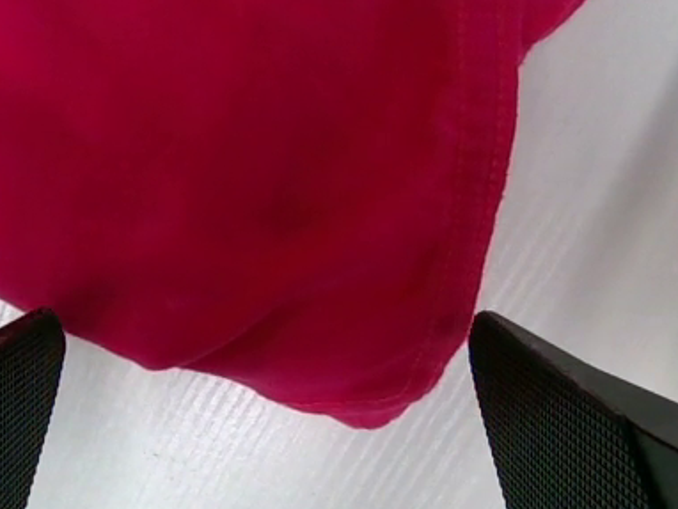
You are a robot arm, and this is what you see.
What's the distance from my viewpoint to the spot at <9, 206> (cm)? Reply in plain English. The distance between the lens and the spot at <9, 206> is 13.5 centimeters.
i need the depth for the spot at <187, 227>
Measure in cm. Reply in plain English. The spot at <187, 227> lies at roughly 14.0 centimeters from the camera.
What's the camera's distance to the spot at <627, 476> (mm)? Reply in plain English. The depth of the spot at <627, 476> is 90 millimeters.
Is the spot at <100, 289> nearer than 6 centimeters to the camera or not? no
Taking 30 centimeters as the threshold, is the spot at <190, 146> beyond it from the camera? no
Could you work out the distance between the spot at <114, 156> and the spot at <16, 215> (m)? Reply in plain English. Going straight from the spot at <114, 156> to the spot at <16, 215> covers 0.023 meters.
